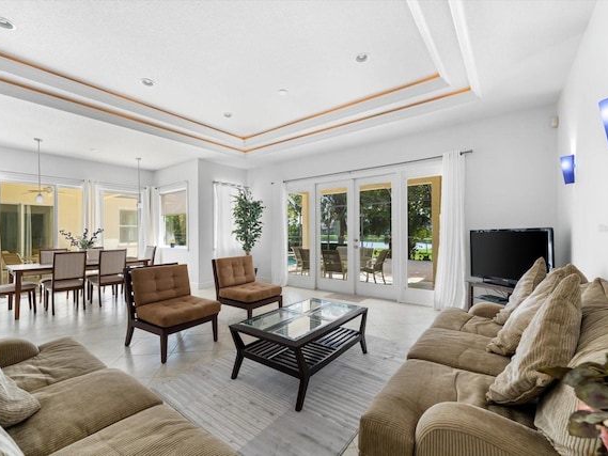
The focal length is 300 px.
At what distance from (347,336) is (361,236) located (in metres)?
2.82

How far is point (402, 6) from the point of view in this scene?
93.1 inches

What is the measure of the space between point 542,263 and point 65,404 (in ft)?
10.8

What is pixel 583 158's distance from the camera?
2.45m

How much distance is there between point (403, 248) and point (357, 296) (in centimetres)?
123

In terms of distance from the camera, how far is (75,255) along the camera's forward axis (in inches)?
175

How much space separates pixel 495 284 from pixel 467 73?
8.01 ft

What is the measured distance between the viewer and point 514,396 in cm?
118

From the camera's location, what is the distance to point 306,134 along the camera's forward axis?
5053 mm

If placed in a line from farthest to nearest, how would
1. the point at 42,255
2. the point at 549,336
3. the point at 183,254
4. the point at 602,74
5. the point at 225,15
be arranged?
the point at 183,254, the point at 42,255, the point at 225,15, the point at 602,74, the point at 549,336

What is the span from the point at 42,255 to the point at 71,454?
5527 millimetres

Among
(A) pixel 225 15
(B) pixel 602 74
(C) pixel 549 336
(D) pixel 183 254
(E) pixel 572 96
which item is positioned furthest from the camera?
(D) pixel 183 254

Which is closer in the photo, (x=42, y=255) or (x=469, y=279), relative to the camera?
(x=469, y=279)

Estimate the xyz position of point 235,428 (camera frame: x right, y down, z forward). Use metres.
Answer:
(-0.43, 1.25, 1.85)

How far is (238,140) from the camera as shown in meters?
5.65

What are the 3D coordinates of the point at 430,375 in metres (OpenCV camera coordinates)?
(0.66, 0.78, 1.59)

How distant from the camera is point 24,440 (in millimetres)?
1094

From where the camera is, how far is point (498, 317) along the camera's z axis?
7.89ft

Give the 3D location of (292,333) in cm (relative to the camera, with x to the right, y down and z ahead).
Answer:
(-10, 85, 238)

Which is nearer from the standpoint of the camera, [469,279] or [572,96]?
[572,96]

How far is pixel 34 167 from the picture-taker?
18.1 feet

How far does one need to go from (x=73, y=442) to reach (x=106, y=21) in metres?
2.97

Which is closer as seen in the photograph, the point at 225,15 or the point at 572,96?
the point at 225,15
